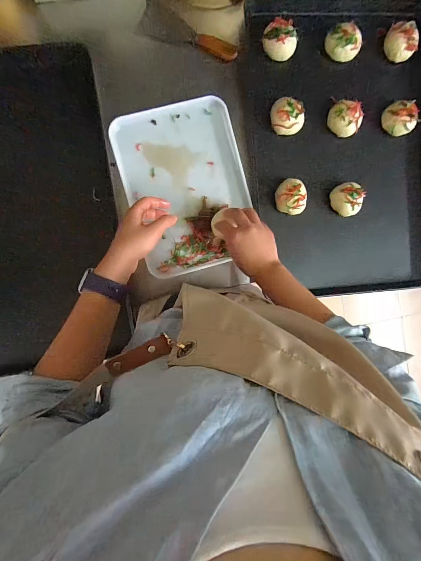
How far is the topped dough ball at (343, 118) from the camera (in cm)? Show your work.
Opposite edges: (345, 99), (345, 138)
Physical span ~ 8.1 cm
Apparent span = 138 - 99 = 39 px
Focal length ~ 300 px
Distance from the camera = focal length * physical span / apparent span = 300 * 8.1 / 39 = 62.3 cm
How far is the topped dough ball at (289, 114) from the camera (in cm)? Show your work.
Opposite edges: (287, 96), (287, 136)
Physical span ~ 8.0 cm
Apparent span = 136 - 96 = 40 px
Distance from the camera = focal length * physical span / apparent span = 300 * 8.0 / 40 = 60.0 cm
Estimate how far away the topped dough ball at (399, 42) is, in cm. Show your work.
Opposite edges: (401, 21), (401, 63)
Physical span ~ 8.6 cm
Apparent span = 63 - 21 = 42 px
Distance from the camera = focal length * physical span / apparent span = 300 * 8.6 / 42 = 61.4 cm
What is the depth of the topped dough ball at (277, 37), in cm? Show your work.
Opposite edges: (279, 17), (279, 62)
Physical span ~ 9.0 cm
Apparent span = 62 - 17 = 45 px
Distance from the camera = focal length * physical span / apparent span = 300 * 9.0 / 45 = 60.0 cm
